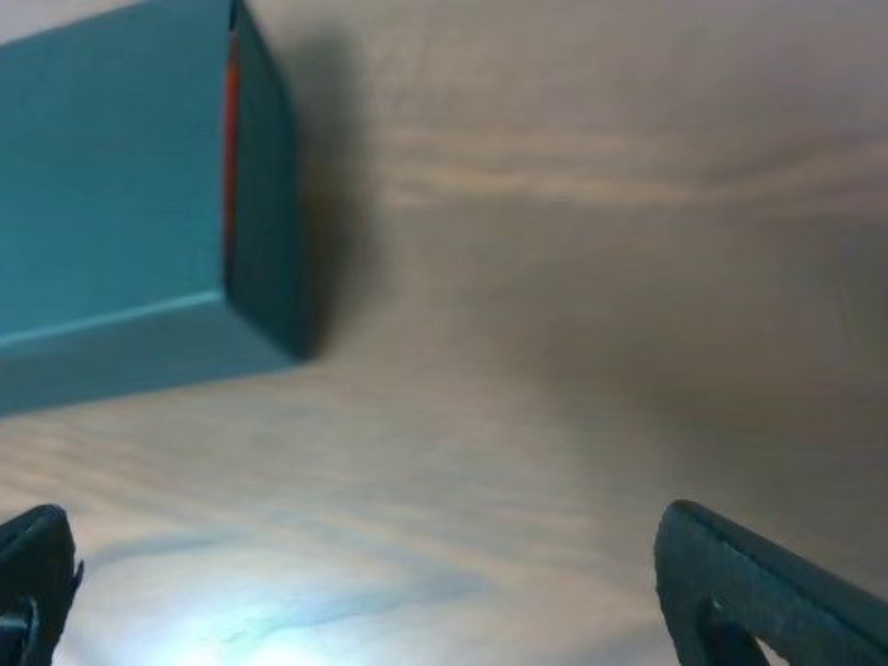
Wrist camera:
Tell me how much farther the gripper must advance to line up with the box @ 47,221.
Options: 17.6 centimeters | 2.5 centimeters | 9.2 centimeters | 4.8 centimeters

17.6 centimeters

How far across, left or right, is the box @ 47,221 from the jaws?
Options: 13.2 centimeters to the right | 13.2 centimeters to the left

13.2 centimeters to the left

